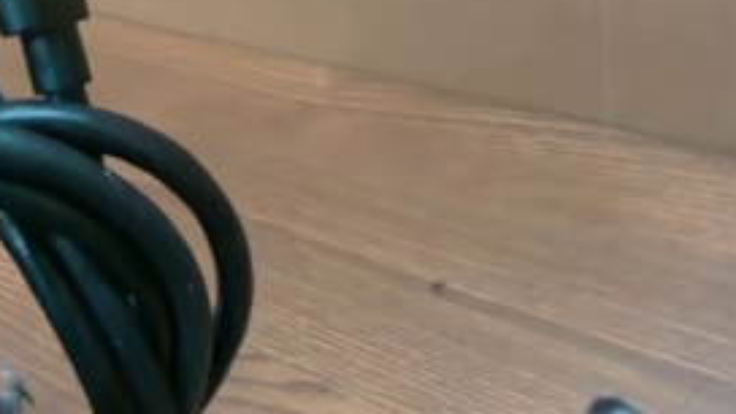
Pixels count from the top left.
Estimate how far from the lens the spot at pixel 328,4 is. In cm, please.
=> Its depth is about 68.7 cm.
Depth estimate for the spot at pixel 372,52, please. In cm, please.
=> The spot at pixel 372,52 sits about 70.4 cm away.
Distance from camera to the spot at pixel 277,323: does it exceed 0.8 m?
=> No.
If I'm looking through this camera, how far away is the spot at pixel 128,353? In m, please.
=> Close to 0.097 m.
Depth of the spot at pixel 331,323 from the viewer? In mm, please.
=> It's 561 mm away.
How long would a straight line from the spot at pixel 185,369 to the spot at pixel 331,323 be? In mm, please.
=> About 463 mm.
